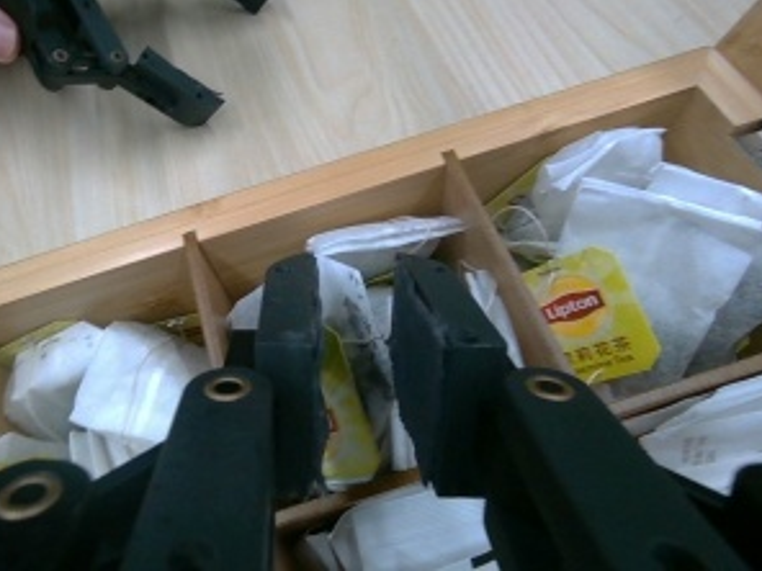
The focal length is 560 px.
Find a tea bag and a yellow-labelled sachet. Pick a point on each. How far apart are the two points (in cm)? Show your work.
Tea bag: at (683, 245), depth ~ 12.9 cm
Yellow-labelled sachet: at (593, 309), depth ~ 13.3 cm
Offset across the image ~ 2.4 cm
Depth offset = 13.3 - 12.9 = 0.4 cm
Total distance = sqrt(offset across the image**2 + depth offset**2) = sqrt(2.4**2 + 0.4**2) = 2.4 cm
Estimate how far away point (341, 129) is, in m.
0.25
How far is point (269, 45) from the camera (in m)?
0.28
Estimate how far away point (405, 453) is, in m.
0.12
